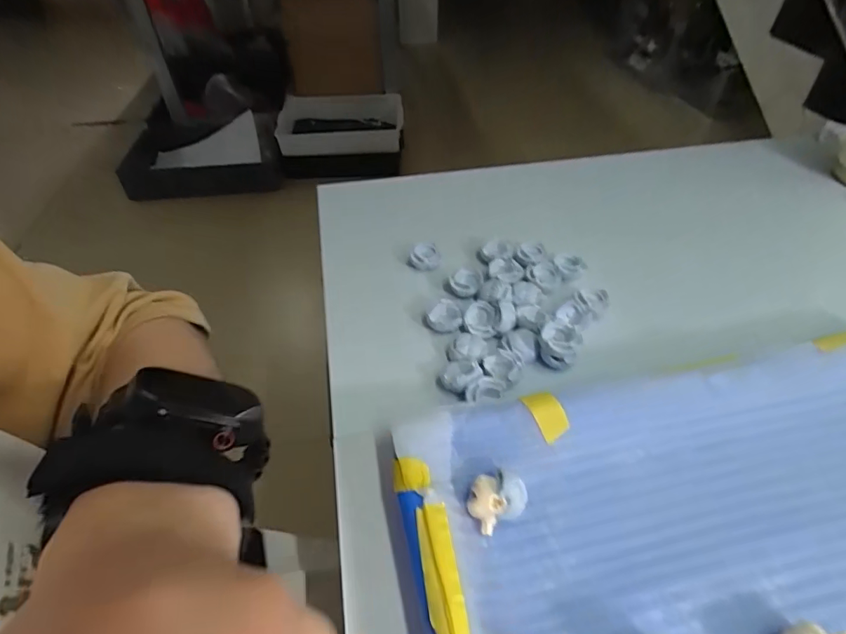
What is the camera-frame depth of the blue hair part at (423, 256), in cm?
37.1
